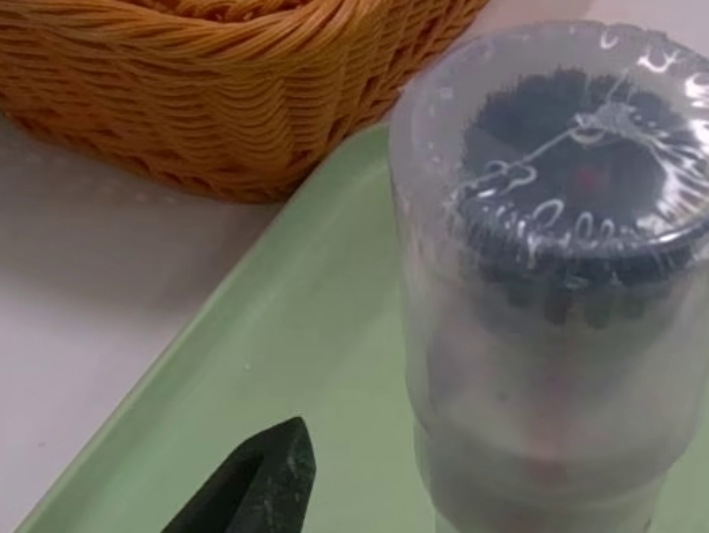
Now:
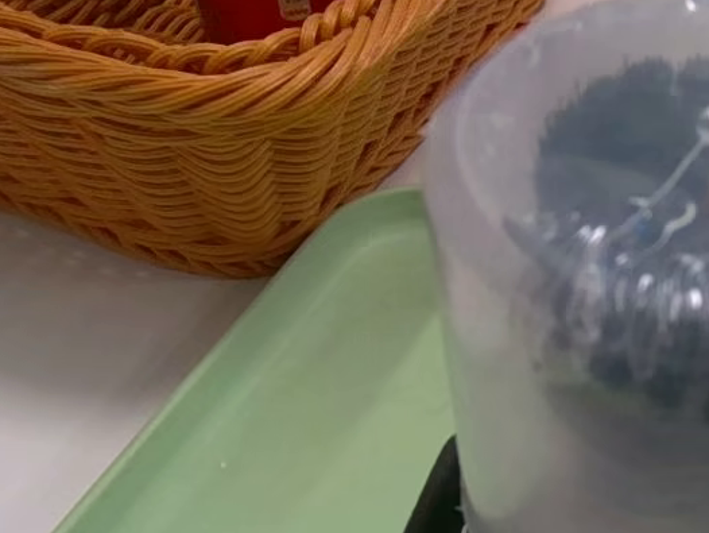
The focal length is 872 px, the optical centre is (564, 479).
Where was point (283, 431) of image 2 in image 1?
[298, 338]
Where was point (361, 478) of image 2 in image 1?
[366, 378]
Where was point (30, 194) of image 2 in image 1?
[69, 127]
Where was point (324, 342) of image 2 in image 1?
[333, 260]
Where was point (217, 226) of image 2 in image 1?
[237, 155]
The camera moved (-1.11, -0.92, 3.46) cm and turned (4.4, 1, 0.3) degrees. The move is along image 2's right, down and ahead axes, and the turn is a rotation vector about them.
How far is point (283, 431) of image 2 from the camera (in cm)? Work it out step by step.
Match in image 1: (298, 338)
Lens distortion: small
Without the rotation = (298, 338) rotated by (-4.4, -1, -0.3) degrees = (283, 407)
Disparity in y = 407 - 431 = -24 px
Pixels from centre = 407 - 479 = -72 px
Depth = (focal length * move down - pixels from centre * move ahead) / disparity = (872 * (-0.92) - (-72) * 3.46) / (-24) = (-802.24 - (-249.12)) / (-24) = -553.12 / (-24) = 23.0 cm
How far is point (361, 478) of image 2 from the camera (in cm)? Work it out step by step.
Match in image 1: (366, 378)
Lens distortion: small
Without the rotation = (366, 378) rotated by (-4.4, -1, -0.3) degrees = (351, 446)
Disparity in y = 446 - 478 = -32 px
Pixels from centre = 446 - 479 = -33 px
Depth = (focal length * move down - pixels from centre * move ahead) / disparity = (872 * (-0.92) - (-33) * 3.46) / (-32) = (-802.24 - (-114.18)) / (-32) = -688.06 / (-32) = 21.5 cm
